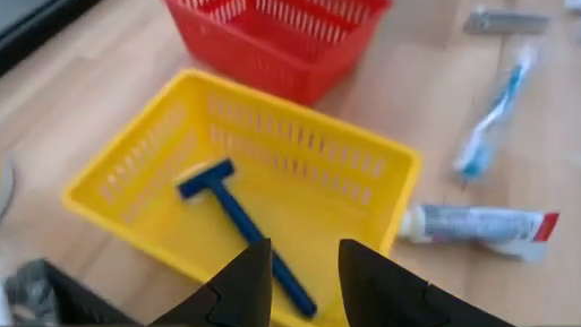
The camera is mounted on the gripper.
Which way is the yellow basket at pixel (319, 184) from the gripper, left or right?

Right.

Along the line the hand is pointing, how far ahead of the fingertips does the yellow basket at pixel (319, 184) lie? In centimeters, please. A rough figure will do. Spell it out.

Thirteen centimetres.

